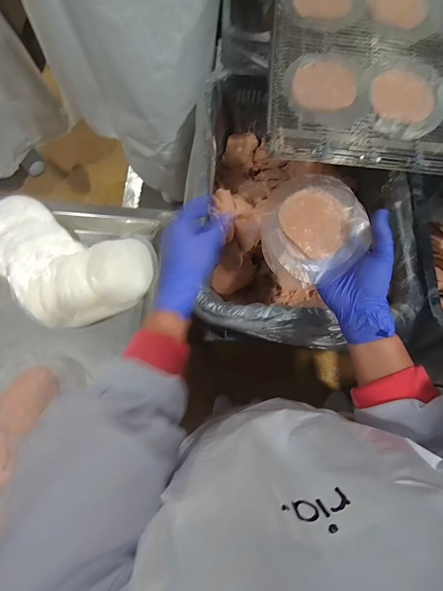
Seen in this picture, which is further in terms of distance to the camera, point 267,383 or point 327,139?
point 267,383

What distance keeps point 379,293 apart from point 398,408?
124 mm

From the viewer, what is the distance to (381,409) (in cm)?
32.5

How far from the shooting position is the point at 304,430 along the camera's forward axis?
263 millimetres

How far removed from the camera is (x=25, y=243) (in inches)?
19.74

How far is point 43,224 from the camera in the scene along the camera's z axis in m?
0.520

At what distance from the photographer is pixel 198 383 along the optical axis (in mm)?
1163

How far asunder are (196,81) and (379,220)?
0.554 meters

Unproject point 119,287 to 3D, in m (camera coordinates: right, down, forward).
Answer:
(-0.174, -0.013, 0.508)

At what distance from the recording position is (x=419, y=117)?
40.7 cm

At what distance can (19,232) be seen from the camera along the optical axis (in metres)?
0.503

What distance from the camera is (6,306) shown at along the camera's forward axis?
523 mm

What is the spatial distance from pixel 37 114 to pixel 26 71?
0.146 metres

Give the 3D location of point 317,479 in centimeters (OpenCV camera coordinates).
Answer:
(6.6, 12.7, 20.5)

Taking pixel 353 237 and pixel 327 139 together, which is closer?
pixel 353 237

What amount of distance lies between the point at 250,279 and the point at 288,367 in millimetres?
639

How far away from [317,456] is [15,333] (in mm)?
508

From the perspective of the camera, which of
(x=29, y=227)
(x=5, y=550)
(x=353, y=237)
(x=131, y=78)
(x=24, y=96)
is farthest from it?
(x=24, y=96)

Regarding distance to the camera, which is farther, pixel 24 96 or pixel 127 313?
pixel 24 96

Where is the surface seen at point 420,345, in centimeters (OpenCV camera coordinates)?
(34.4, 8.6, 51.5)

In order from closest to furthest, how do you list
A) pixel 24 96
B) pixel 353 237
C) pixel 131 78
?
1. pixel 353 237
2. pixel 131 78
3. pixel 24 96

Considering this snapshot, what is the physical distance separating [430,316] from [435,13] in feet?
1.489

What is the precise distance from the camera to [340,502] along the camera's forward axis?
0.185 meters
